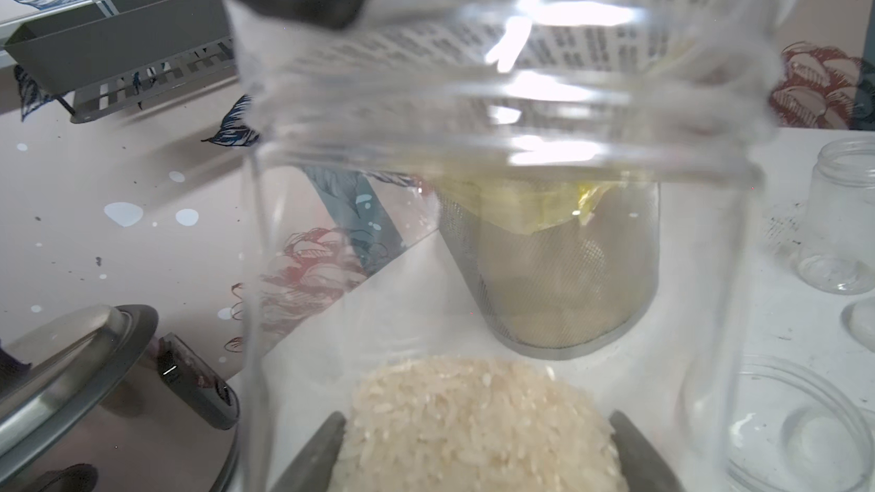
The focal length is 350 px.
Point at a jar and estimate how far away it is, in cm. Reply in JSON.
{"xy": [863, 173], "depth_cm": 26.9}
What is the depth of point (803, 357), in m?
0.286
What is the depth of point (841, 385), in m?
0.264
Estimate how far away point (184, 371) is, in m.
0.331
